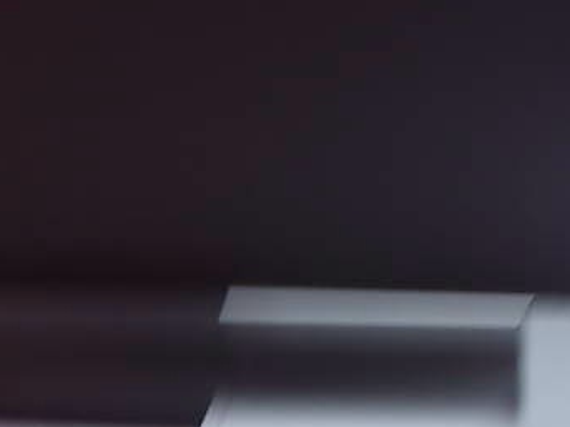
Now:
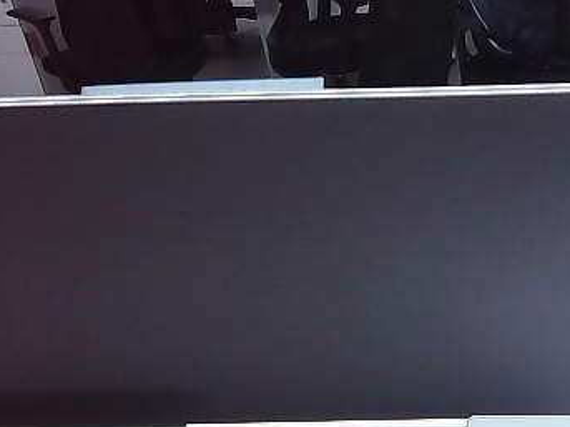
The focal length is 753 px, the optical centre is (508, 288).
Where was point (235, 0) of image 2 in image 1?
out of view
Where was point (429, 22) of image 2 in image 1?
out of view
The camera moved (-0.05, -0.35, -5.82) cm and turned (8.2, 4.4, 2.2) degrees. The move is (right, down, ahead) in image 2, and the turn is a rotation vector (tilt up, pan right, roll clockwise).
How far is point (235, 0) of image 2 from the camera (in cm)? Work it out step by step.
Match in image 1: out of view, so can't triangulate
Estimated depth ≈ 368.9 cm
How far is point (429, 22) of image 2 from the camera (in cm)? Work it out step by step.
Match in image 1: out of view, so can't triangulate
Estimated depth ≈ 179.7 cm
